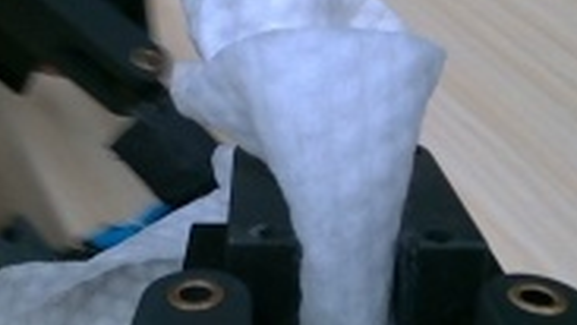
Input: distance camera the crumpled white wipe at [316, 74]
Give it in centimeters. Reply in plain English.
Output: Looking through the camera, the crumpled white wipe at [316, 74] is about 8.4 cm away.
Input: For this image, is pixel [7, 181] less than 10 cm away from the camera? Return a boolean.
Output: False
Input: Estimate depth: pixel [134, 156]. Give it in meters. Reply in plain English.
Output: Pixel [134, 156] lies at roughly 0.142 m from the camera.
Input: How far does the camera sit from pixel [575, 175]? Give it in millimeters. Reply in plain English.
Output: Pixel [575, 175] has a depth from the camera of 217 mm.
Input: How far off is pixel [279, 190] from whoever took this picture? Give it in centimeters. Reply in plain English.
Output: Pixel [279, 190] sits 8.8 cm from the camera.
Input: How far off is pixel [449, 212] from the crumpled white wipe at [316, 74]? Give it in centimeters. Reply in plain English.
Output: The estimated distance from pixel [449, 212] to the crumpled white wipe at [316, 74] is 2.3 cm.
